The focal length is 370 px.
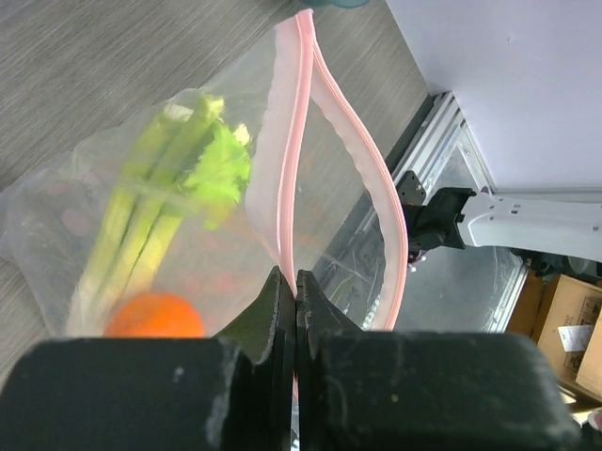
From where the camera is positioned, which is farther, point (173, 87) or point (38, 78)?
point (173, 87)

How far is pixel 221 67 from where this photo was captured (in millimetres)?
439

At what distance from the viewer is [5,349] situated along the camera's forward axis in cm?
32.9

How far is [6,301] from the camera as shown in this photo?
328mm

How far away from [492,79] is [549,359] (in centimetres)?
97.1

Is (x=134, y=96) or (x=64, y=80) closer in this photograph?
(x=64, y=80)

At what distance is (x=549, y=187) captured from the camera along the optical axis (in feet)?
2.620

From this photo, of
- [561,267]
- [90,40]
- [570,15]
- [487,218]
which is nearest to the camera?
[90,40]

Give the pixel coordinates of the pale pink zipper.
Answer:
(297, 130)

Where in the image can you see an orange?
[155,316]

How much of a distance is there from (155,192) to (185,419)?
396mm

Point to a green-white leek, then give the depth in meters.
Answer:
(150, 221), 0.387 meters

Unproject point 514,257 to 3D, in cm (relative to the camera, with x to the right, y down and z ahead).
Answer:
(56.3, 8.0, 96.9)

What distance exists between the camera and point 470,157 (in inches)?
31.36

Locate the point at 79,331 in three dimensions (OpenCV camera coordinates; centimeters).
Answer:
(-21.8, 10.2, 35.8)

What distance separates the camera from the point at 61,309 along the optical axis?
1.152 feet

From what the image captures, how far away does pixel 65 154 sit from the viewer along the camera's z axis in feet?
1.142

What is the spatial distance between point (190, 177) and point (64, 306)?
0.594 feet

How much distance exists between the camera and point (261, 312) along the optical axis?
0.095 metres

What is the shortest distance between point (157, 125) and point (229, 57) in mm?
128
